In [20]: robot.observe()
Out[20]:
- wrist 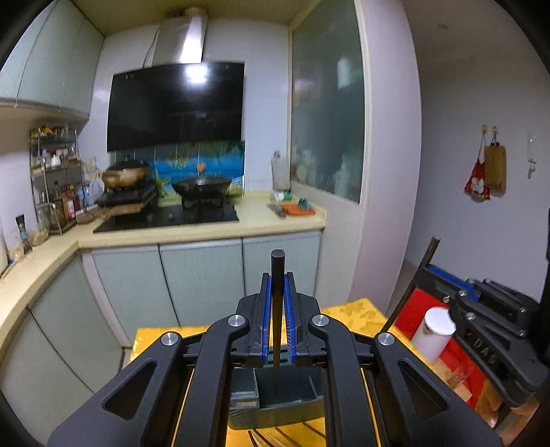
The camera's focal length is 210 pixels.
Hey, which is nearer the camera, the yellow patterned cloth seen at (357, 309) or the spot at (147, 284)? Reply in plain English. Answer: It's the yellow patterned cloth seen at (357, 309).
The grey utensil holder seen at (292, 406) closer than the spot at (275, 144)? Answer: yes
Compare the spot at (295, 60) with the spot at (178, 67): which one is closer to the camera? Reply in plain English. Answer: The spot at (178, 67), I think.
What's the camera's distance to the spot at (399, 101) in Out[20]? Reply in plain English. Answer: Its depth is about 603 millimeters.
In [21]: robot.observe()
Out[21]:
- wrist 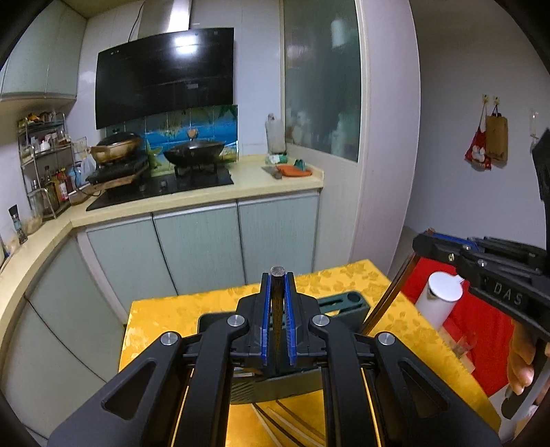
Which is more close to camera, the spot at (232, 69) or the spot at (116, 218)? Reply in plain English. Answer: The spot at (116, 218), by the look of it.
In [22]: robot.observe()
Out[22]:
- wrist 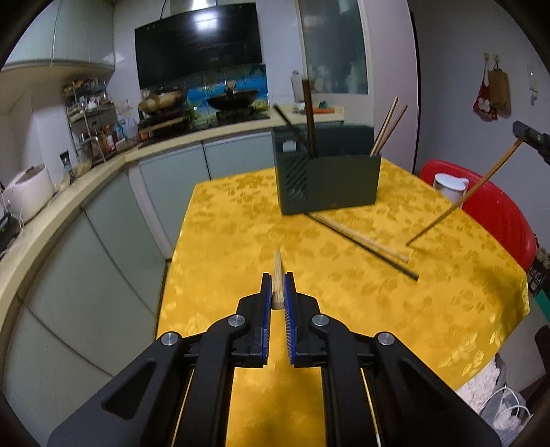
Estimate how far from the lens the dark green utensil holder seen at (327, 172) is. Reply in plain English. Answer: Close to 373 millimeters.
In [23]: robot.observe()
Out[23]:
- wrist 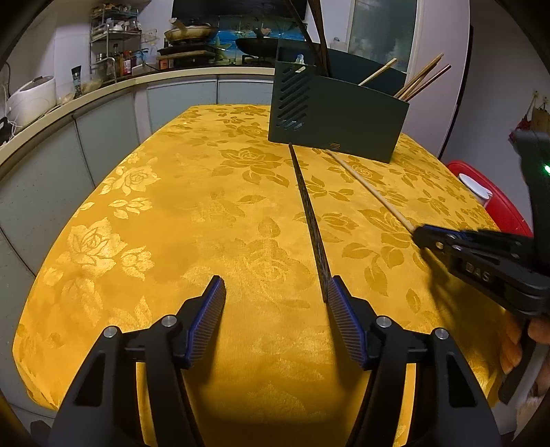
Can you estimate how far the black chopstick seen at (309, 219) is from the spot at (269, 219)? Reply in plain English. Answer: Around 35 millimeters, point to point.
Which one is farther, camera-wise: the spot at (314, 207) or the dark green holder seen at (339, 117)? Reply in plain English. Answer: The dark green holder seen at (339, 117) is more distant.
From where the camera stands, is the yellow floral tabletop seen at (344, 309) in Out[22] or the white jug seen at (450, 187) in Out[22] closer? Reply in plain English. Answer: It looks like the yellow floral tabletop is nearer.
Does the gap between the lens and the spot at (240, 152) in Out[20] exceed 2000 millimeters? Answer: no
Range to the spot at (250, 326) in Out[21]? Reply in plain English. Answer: It's 76 millimeters away.
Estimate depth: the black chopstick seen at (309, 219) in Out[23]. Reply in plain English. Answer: 182 millimeters or so.
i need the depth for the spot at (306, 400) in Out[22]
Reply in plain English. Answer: The spot at (306, 400) in Out[22] sits about 155 millimeters away.
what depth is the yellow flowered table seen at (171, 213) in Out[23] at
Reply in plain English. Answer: Somewhere near 171 millimeters.
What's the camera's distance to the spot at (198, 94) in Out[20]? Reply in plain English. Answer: Maybe 982 millimeters.
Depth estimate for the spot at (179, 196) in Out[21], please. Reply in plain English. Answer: About 790 millimeters.
